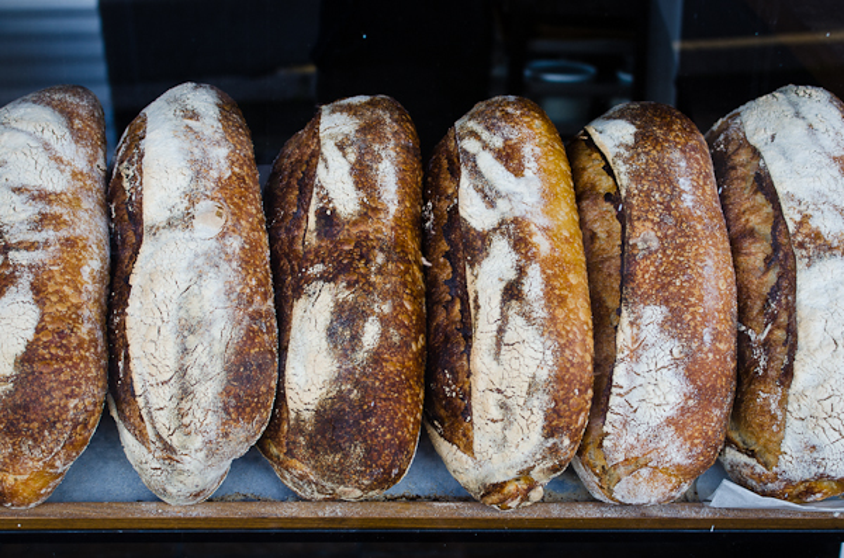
### is the crusty bread loaf at 189,294 thinner than 23 centimetres across
Return JSON.
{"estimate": true}

### Find the distance between the crusty bread loaf at 189,294 and the camera. (Unit: cm) Return JSON.
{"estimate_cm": 46.9}

### The crusty bread loaf at 189,294 length (cm)? Return JSON.
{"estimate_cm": 28.5}

